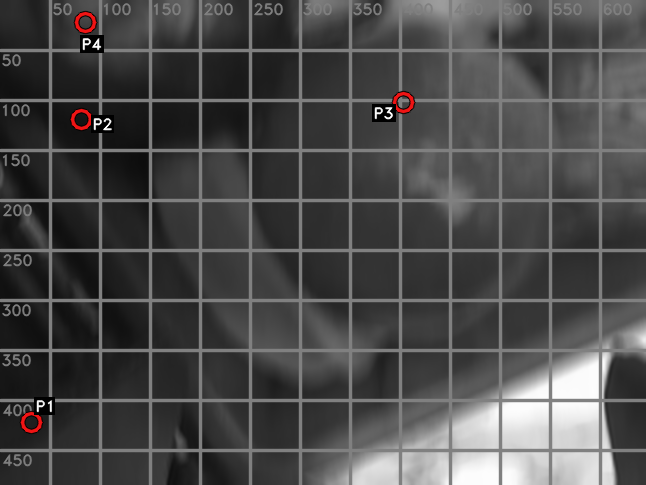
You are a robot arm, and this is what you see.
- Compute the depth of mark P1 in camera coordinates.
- around 105 millimetres
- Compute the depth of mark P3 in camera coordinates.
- around 173 millimetres
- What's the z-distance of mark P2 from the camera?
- around 178 millimetres
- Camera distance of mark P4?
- around 164 millimetres
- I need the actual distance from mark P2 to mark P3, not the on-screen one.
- around 67 millimetres
